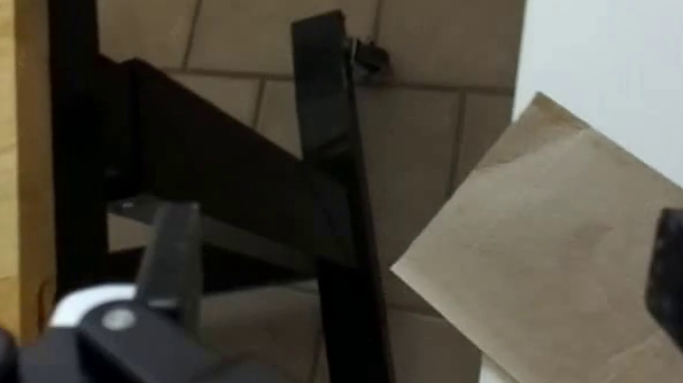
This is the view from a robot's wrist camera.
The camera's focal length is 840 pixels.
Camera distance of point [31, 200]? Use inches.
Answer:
16.0
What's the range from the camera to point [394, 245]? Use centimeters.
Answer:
116.7
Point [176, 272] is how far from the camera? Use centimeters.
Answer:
13.0
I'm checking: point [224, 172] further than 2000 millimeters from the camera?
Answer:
no
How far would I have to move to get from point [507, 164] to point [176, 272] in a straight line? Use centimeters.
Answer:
27.0
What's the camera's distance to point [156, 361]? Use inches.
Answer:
4.1
